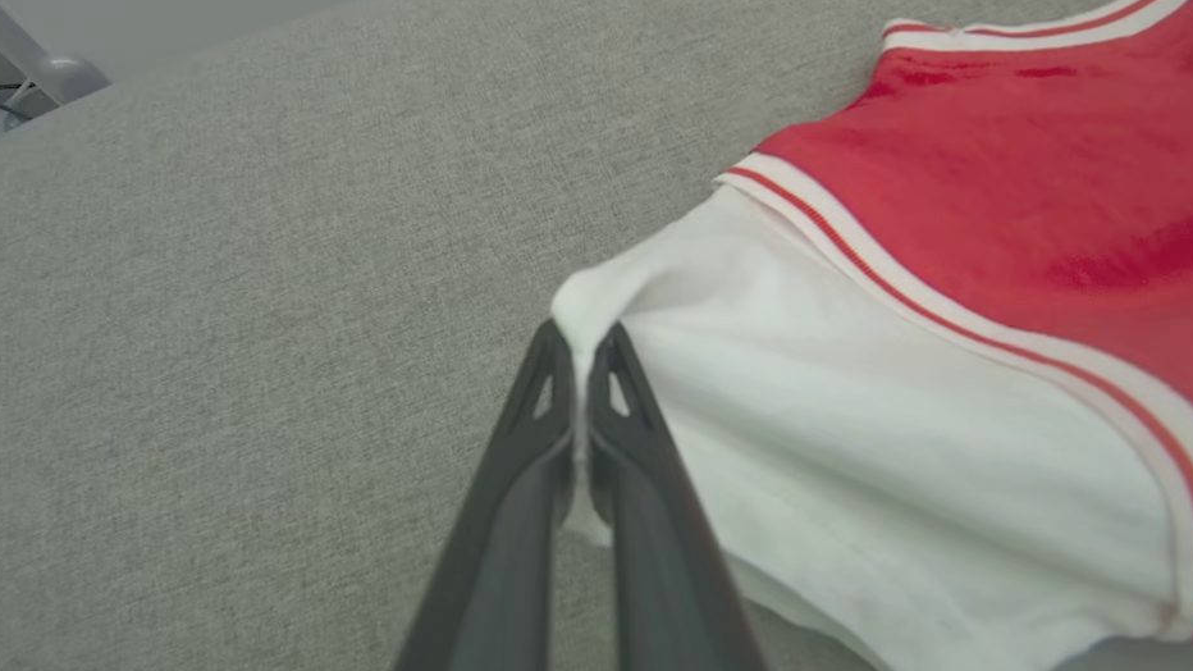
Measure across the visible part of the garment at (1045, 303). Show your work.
Actual size ≈ 17.3 cm
Edges: (936, 29), (1178, 638)
Size in the image = √((1178 − 936)² + (638 − 29)²) = 655 px
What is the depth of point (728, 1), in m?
0.231
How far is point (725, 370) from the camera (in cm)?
11.3
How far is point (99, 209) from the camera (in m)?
0.229
